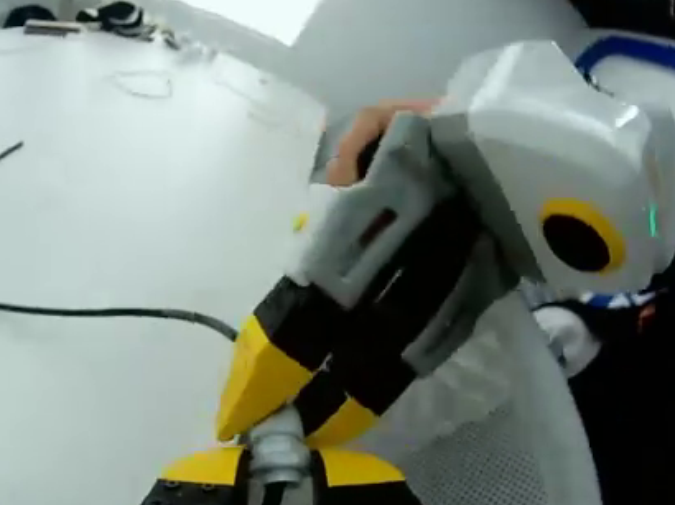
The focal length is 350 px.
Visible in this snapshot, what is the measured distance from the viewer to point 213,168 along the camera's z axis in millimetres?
560

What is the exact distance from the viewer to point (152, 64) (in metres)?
0.848

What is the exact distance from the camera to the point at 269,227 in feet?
1.725

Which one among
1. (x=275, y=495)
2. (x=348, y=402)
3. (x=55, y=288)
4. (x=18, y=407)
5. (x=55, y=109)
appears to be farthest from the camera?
(x=55, y=109)

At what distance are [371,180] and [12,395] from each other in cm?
26.9

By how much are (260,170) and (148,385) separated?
1.671ft

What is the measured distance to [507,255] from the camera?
125 millimetres

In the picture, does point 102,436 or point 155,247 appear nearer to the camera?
point 102,436

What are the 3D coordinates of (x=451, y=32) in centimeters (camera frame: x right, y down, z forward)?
(78.5, -141.2, 182.4)

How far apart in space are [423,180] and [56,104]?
65.7 centimetres

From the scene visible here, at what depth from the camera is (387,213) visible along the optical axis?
0.362 ft

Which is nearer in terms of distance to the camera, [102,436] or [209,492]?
[209,492]

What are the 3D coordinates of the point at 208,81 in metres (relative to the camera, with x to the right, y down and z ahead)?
(-0.390, -0.568, 0.977)

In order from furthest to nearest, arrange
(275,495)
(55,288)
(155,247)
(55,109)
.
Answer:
(55,109)
(155,247)
(55,288)
(275,495)

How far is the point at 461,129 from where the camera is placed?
0.091m

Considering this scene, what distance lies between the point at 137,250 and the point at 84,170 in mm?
165

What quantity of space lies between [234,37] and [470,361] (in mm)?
2266

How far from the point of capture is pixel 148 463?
0.190m

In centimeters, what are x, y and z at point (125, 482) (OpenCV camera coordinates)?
(-14.1, 15.8, 16.7)

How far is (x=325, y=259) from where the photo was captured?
0.103 metres

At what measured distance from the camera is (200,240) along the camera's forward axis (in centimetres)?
40.6

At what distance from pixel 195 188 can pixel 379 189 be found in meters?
0.445

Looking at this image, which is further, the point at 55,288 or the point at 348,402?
the point at 55,288
